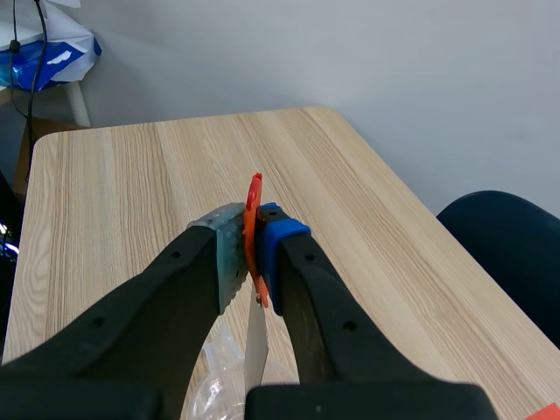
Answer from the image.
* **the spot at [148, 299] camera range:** 2.8 in.
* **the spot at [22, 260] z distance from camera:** 16.4 in.
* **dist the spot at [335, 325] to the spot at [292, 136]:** 24.9 in.
